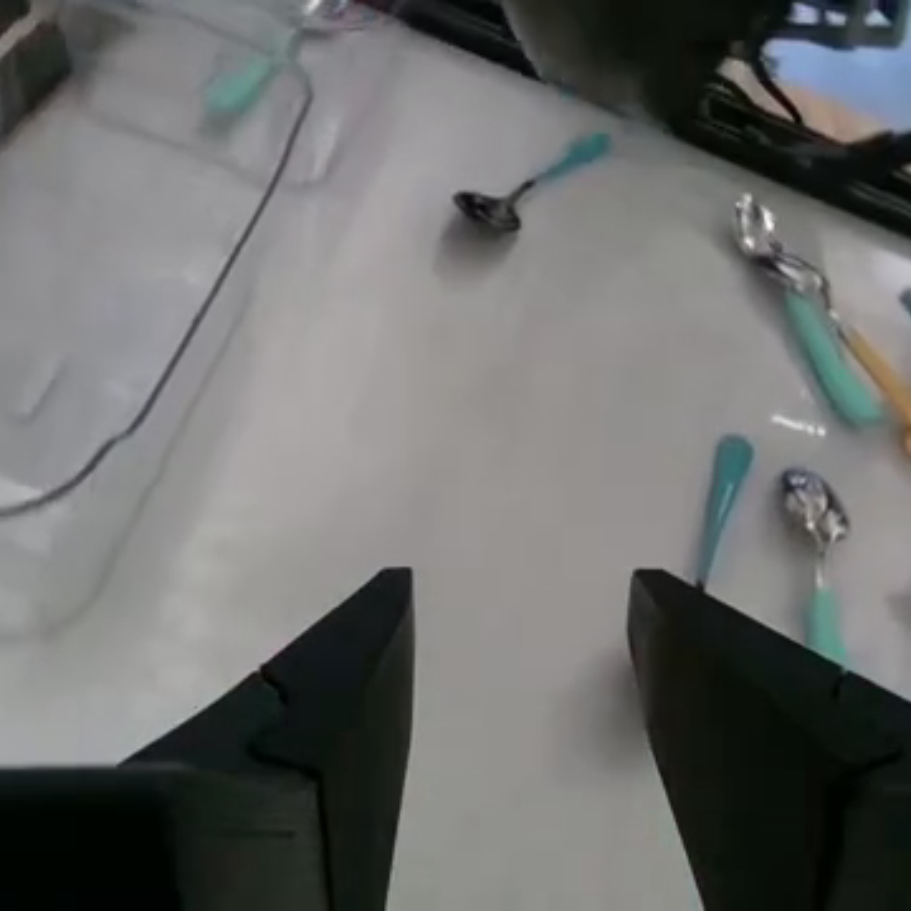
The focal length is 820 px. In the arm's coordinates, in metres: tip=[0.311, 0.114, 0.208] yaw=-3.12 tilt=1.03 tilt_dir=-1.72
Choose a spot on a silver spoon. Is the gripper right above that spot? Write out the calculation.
Silver spoon: at (813, 507)
Where the gripper would land: (296, 899)
Gap right in the image ≈ 0.254 m
Gap up in the image ≈ 0.202 m
Image right, in the arm's axes = (cos(yaw), sin(yaw)) = (cos(-3.12), sin(-3.12)) = (-1.000, -0.022)
Image up, in the arm's axes = (-sin(yaw), cos(yaw)) = (0.022, -1.000)
Move = gap right × image right + gap up × image up = 0.254 × (-1.000, -0.022) + 0.202 × (0.022, -1.000) = (-0.250, -0.208) m
Goal = tip + move = (0.311, 0.114) + (-0.250, -0.208) = (0.061, -0.094) m
Length of the move = √((-0.250)² + (-0.208)²) = 0.325 m
Lined up (within 0.02 m)? 0.325 ≥ 0.02, so no
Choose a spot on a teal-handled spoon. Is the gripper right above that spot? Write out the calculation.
Teal-handled spoon: at (487, 211)
Where the gripper would land: (296, 899)
Gap right in the image ≈ 0.068 m
Gap up in the image ≈ 0.376 m
Image right, in the arm's axes = (cos(yaw), sin(yaw)) = (cos(-3.12), sin(-3.12)) = (-1.000, -0.022)
Image up, in the arm's axes = (-sin(yaw), cos(yaw)) = (0.022, -1.000)
Move = gap right × image right + gap up × image up = 0.068 × (-1.000, -0.022) + 0.376 × (0.022, -1.000) = (-0.060, -0.377) m
Goal = tip + move = (0.311, 0.114) + (-0.060, -0.377) = (0.251, -0.263) m
Length of the move = √((-0.060)² + (-0.377)²) = 0.382 m
Lined up (within 0.02 m)? 0.382 ≥ 0.02, so no
